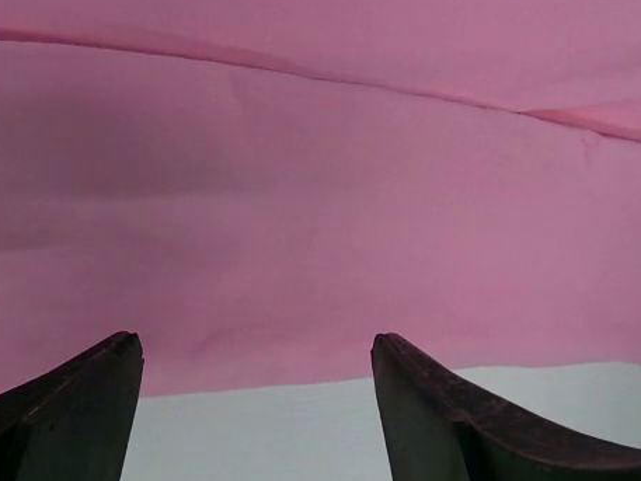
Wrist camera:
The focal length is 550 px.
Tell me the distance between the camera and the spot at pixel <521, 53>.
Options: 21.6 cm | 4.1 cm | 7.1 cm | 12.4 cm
21.6 cm
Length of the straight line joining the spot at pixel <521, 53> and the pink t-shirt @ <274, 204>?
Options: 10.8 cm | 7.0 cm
10.8 cm
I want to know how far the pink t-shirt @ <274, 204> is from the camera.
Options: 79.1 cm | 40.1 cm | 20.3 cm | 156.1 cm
20.3 cm
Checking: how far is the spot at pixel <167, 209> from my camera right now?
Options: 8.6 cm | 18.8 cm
18.8 cm
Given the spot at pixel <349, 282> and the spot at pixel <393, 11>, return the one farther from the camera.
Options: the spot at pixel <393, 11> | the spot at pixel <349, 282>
the spot at pixel <349, 282>
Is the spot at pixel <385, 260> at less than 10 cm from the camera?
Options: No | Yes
No
